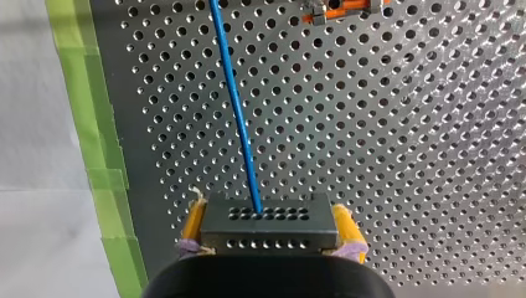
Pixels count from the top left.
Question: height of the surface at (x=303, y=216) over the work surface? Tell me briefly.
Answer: Its height is 9.9 inches.

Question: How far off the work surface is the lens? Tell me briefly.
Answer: It's 13.7 inches up.

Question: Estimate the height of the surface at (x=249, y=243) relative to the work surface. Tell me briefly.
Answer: Its height is 10.3 inches.

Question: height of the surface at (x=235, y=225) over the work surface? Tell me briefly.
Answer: Its height is 10.1 inches.

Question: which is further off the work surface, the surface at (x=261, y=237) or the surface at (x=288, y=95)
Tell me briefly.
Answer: It's the surface at (x=261, y=237).

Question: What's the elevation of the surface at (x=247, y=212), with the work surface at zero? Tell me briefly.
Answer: Its height is 9.9 inches.

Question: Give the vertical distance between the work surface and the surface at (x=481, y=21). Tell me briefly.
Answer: Its height is 0.0 inches.

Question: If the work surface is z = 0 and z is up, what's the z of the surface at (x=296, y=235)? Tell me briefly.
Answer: It's 10.3 inches up.

